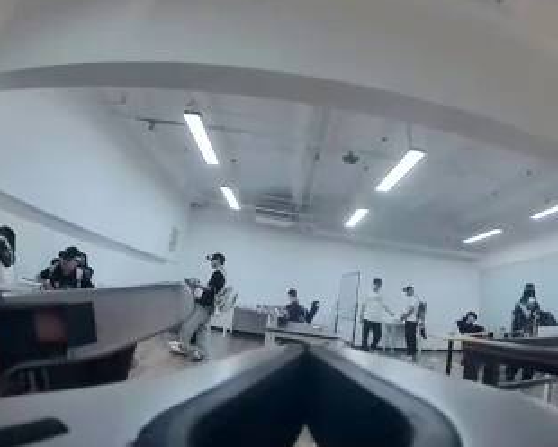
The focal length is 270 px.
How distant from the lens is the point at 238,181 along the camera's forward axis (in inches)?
218.14

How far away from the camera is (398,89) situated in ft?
4.073

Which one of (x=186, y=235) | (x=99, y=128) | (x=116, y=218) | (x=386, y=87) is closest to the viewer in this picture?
(x=386, y=87)

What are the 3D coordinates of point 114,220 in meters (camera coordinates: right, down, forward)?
(-2.679, -0.032, 4.109)

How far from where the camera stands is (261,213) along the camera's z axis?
18.898 feet

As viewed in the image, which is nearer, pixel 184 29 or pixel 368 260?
pixel 184 29

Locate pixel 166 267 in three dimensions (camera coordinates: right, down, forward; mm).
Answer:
(-2523, 989, 5885)

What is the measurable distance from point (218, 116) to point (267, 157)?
3.973 ft

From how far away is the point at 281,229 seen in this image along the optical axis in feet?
19.229

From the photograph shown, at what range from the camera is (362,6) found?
4.553 ft

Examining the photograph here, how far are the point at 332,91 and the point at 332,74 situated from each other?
0.296 ft

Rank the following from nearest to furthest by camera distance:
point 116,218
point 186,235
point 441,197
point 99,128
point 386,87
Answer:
point 386,87, point 99,128, point 116,218, point 441,197, point 186,235

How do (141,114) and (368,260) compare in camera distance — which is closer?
(141,114)

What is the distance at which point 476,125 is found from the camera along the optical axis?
4.226ft

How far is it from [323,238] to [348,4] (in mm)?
4750

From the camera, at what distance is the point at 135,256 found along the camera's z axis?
15.886 ft

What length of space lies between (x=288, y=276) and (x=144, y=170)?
3.524m

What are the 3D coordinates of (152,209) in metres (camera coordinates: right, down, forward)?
(-2.492, -0.255, 5.121)

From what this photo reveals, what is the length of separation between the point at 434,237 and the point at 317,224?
9.239 feet

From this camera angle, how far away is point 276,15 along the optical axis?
1.364m

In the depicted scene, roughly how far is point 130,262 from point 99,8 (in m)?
4.174

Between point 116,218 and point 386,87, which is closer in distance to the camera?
point 386,87

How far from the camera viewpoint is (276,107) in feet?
11.423
